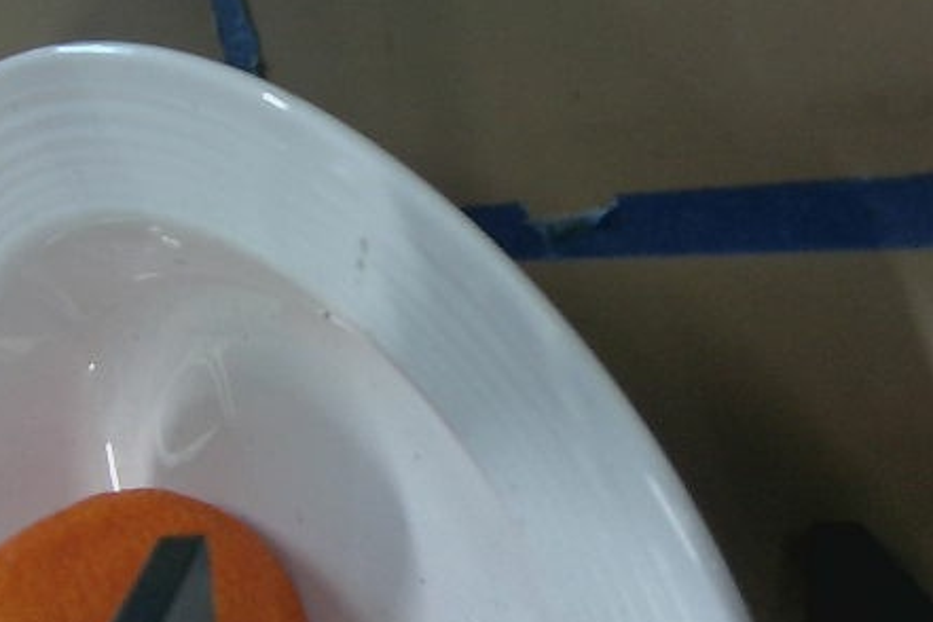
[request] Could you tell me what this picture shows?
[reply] A rounded orange object sits in a shiny white dish on a brown surface marked with blue tape, with dark gripper tips at the bottom edge.
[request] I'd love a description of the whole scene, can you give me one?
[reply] A glossy white dish with a ridged rim fills much of the left side, and part of a round orange object shows at the bottom. The surface around it is brown, with strips of blue tape, one of them torn. Dark gripper tips reach in from the bottom edge of the view.
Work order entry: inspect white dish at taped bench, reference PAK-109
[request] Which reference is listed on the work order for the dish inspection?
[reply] PAK-109
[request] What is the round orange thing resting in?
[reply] The white dish
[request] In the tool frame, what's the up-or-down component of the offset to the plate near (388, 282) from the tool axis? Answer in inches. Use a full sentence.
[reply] Seen from the wrist camera, the plate near (388, 282) sits off the gripper axis vertically, at 1.9in up.
